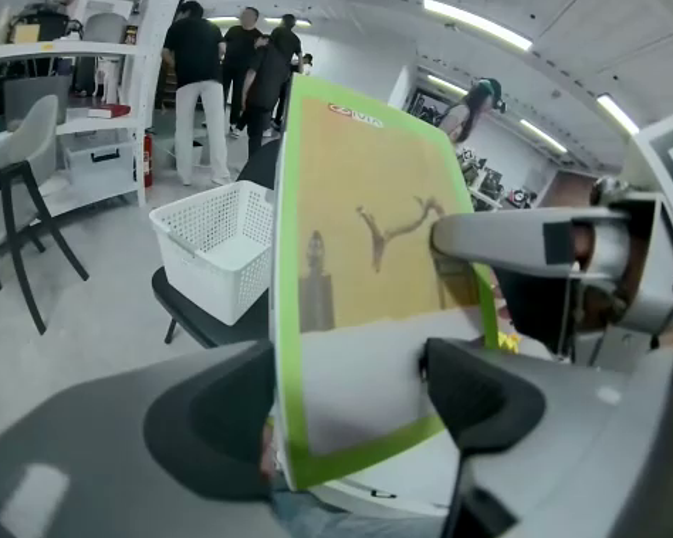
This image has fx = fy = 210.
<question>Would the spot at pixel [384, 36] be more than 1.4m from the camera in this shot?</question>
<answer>Yep</answer>
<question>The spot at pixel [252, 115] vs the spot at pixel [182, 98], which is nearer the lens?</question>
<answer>The spot at pixel [182, 98]</answer>
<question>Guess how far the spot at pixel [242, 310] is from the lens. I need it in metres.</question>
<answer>Roughly 0.502m</answer>
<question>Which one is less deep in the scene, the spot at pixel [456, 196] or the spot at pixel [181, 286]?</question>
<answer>The spot at pixel [456, 196]</answer>
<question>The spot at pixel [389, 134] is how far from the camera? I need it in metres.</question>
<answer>Roughly 0.138m</answer>
